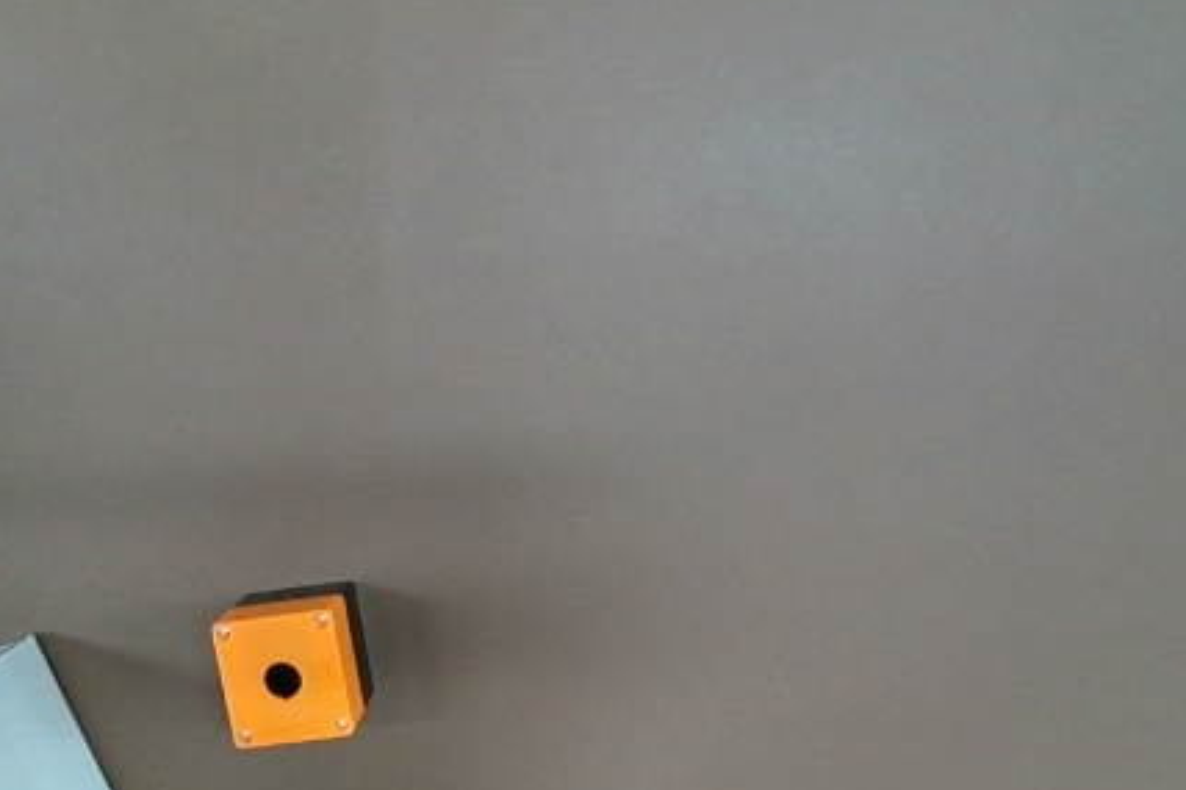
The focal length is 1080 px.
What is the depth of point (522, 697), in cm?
68.3
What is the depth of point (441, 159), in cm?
62.8
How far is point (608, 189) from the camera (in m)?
0.629
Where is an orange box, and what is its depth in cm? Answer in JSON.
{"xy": [295, 669], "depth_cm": 63.1}
